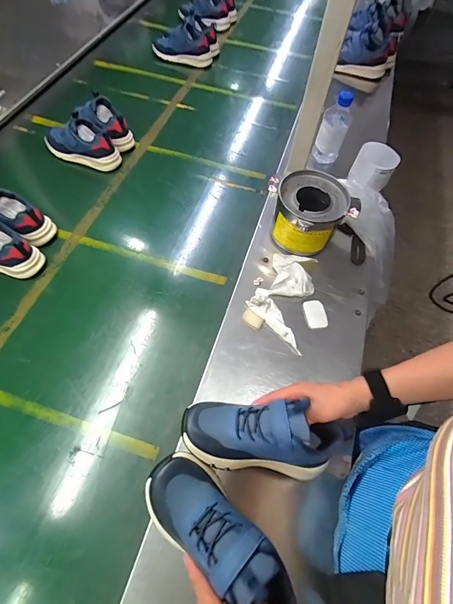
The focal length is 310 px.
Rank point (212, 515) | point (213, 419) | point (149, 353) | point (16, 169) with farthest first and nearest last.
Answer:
1. point (16, 169)
2. point (149, 353)
3. point (213, 419)
4. point (212, 515)

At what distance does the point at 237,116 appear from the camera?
3.104 ft

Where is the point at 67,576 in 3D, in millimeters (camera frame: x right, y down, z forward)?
(-214, 367, 422)

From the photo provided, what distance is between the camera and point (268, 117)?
0.946 m

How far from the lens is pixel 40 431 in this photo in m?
0.506

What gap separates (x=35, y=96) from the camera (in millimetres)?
921

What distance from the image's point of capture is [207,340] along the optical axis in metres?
0.594

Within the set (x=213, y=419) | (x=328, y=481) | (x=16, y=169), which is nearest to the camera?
(x=213, y=419)

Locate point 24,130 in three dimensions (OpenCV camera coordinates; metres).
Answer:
(-0.550, -0.465, 0.853)

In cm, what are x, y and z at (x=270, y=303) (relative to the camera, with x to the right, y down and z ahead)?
(8.6, 0.2, 61.1)

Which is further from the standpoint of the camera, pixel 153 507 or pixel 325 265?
pixel 325 265

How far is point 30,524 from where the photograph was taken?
0.444 m

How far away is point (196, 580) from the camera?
33.1cm

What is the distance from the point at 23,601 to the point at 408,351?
4.506 feet

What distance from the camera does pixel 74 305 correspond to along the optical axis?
0.622 meters

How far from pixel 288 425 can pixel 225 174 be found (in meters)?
0.660

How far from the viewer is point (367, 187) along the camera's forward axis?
70.5cm

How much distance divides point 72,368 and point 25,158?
27.44 inches

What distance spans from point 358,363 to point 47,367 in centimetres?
56.2

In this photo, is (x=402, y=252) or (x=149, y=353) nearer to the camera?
(x=149, y=353)

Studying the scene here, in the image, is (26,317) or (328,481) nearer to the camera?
(328,481)

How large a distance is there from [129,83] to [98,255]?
74.3cm

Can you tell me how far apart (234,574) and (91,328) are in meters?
0.452
